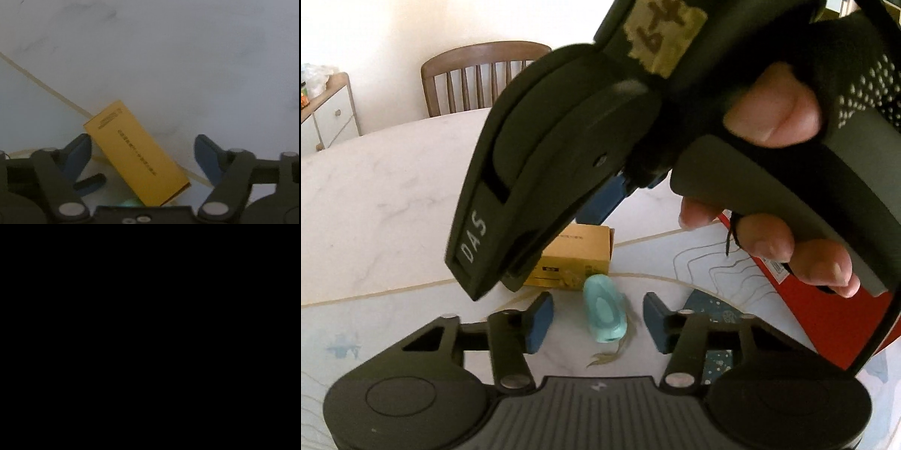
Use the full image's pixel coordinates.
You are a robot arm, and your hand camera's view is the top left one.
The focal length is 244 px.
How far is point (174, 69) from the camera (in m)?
0.204
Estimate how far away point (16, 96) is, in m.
0.203
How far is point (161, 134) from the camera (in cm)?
18.3
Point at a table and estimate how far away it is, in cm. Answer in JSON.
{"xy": [149, 6], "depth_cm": 23.2}
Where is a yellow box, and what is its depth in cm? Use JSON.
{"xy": [138, 161], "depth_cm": 14.4}
